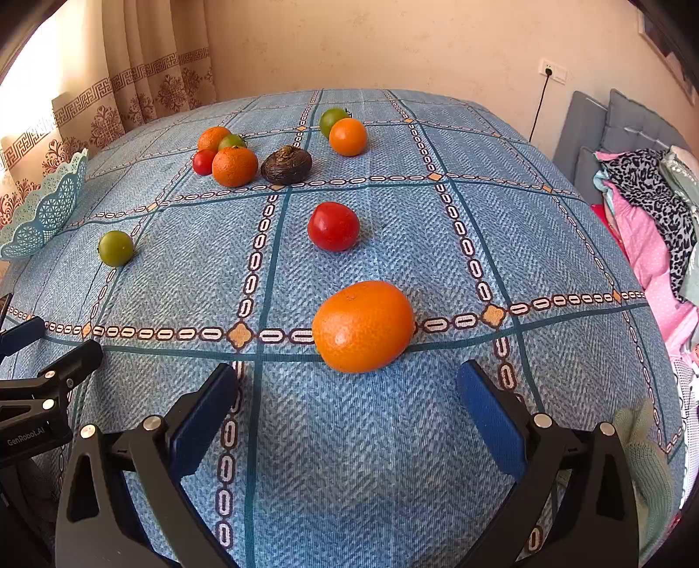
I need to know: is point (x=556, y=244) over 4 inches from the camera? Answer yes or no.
Yes.

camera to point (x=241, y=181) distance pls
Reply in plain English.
Estimated at 7.7 inches.

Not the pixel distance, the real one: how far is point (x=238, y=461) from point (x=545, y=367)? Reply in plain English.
Best guess: 5.7 inches.

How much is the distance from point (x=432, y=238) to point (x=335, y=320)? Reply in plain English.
I get 3.6 inches.

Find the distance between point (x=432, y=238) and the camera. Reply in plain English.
Approximately 6.2 inches.

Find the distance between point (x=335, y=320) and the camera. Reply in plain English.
Roughly 3.9 inches from the viewpoint.

